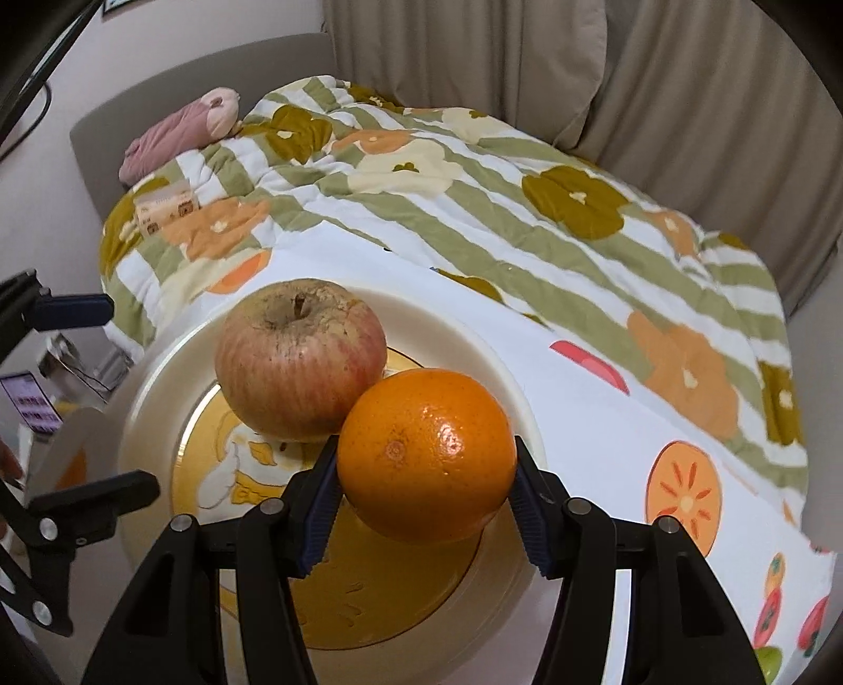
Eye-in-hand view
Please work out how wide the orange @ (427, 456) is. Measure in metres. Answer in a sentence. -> The physical width of the orange @ (427, 456) comes out to 0.053 m.
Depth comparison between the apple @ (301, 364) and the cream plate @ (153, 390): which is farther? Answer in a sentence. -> Checking the apple @ (301, 364) against the cream plate @ (153, 390), the farther from the camera turns out to be the cream plate.
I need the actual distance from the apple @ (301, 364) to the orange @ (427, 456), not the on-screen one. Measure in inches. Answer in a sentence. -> As the crow flies, the apple @ (301, 364) to the orange @ (427, 456) is 2.0 in.
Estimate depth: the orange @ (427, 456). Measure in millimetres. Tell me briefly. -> The orange @ (427, 456) is at a depth of 82 mm.
